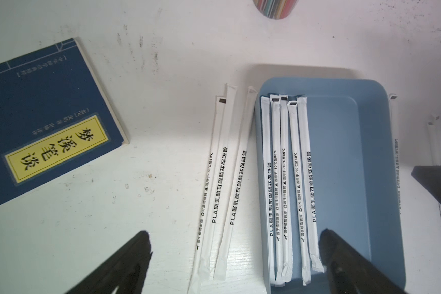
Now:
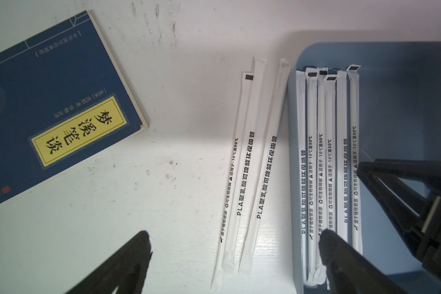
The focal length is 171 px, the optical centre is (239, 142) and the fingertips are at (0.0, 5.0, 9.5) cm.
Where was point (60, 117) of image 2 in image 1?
[38, 134]
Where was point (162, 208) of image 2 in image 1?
[140, 220]
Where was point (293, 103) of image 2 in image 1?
[259, 123]
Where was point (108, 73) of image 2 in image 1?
[92, 93]
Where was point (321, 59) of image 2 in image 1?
[281, 88]
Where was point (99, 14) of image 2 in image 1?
[85, 41]
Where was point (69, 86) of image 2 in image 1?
[50, 104]
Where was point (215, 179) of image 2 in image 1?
[192, 190]
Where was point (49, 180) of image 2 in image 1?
[21, 197]
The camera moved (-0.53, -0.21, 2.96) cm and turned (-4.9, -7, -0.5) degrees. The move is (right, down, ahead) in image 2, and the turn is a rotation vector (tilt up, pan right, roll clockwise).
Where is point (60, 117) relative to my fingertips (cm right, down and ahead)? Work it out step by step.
Match in image 1: (38, 134)
Lens distortion: small
Corrected for the turn = (38, 134) rotated by (4.9, 7, 0.5) degrees = (81, 120)
Parallax in x = 81 − 60 = 21 px
Pixels from centre = 81 − 239 = -158 px
Depth = (focal length × move right − pixels from centre × move ahead) ÷ parallax = (171 × (-0.53) − (-158) × 2.96) ÷ 21 = (-90.63 − (-467.68)) ÷ 21 = 377.05 ÷ 21 = 18.0 cm
Right of the camera ≈ -19.0 cm
Down from the camera ≈ -2.5 cm
From the fingertips = (right, down, depth) − fingertips = (-19.0, -2.5, 18.0) − (0.0, 5.0, 9.5) = (-19.0, -7.5, 8.5) cm
If I closed now, would that point be between the fingertips? no
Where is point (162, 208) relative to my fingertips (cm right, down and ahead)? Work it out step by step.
Match in image 1: (140, 220)
Lens distortion: small
Corrected for the turn = (140, 220) rotated by (4.9, 7, 0.5) degrees = (168, 198)
Parallax in y = 198 − 208 = -10 px
Pixels from centre = 198 − 142 = 56 px
Depth = (focal length × move down − pixels from centre × move ahead) ÷ parallax = (171 × (-0.21) − 56 × 2.96) ÷ (-10) = (-35.91 − 165.76) ÷ (-10) = -201.67 ÷ (-10) = 20.2 cm
Right of the camera ≈ -9.1 cm
Down from the camera ≈ 7.2 cm
From the fingertips = (right, down, depth) − fingertips = (-9.1, 7.2, 20.2) − (0.0, 5.0, 9.5) = (-9.1, 2.2, 10.7) cm
If I closed now, would that point be between the fingertips? no
